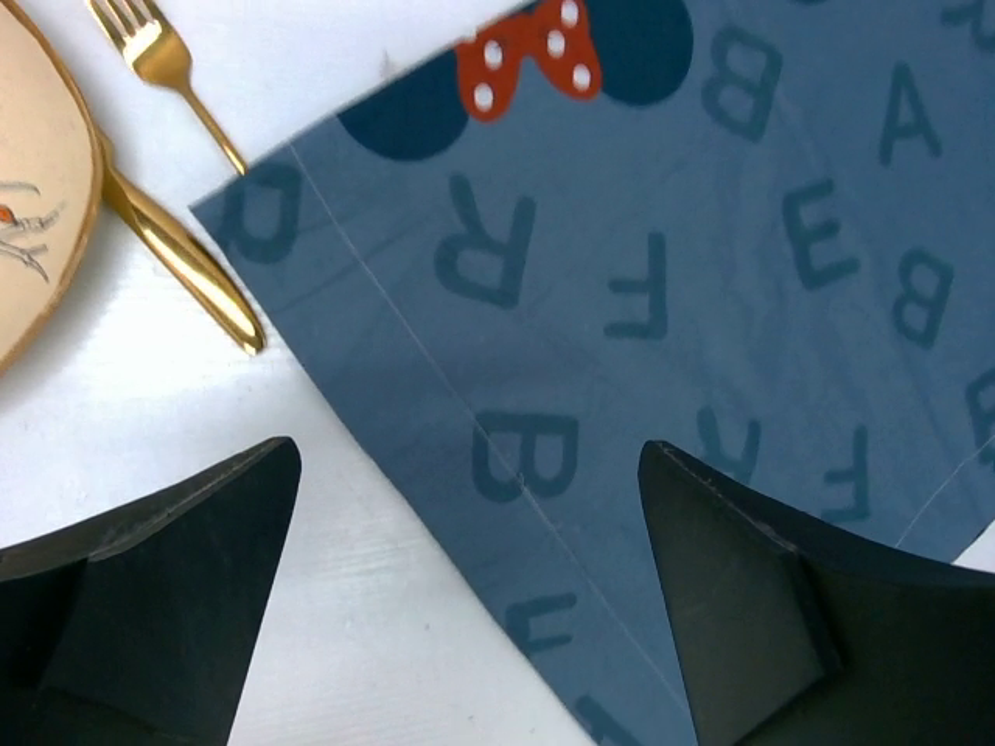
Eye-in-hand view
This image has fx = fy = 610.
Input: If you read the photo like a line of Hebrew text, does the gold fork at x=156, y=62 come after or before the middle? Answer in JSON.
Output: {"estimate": "after"}
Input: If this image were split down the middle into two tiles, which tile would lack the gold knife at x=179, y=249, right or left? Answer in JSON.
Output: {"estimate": "right"}
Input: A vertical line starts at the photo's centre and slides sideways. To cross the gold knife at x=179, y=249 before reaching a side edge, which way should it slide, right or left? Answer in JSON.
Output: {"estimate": "left"}
